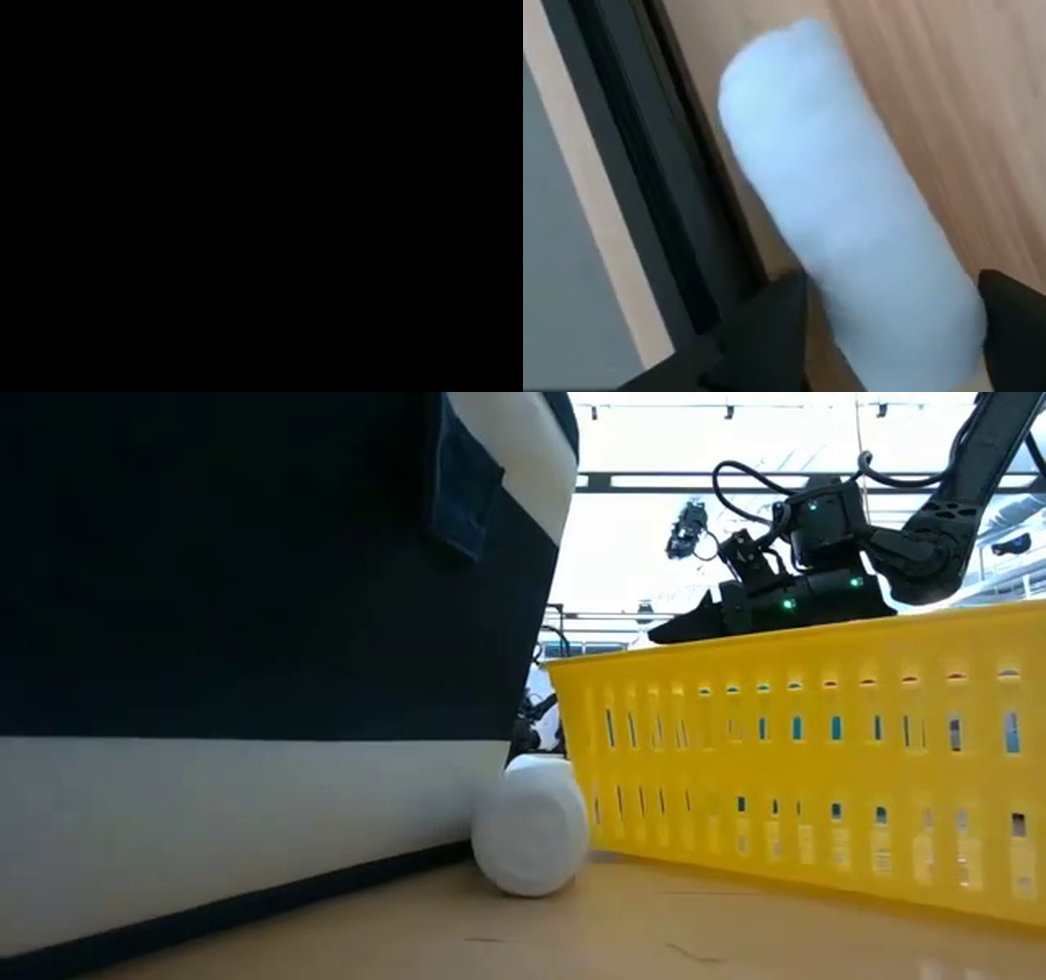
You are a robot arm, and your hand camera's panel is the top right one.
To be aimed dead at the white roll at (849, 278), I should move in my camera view up.
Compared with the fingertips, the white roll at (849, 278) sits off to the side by 0.9 cm to the left.
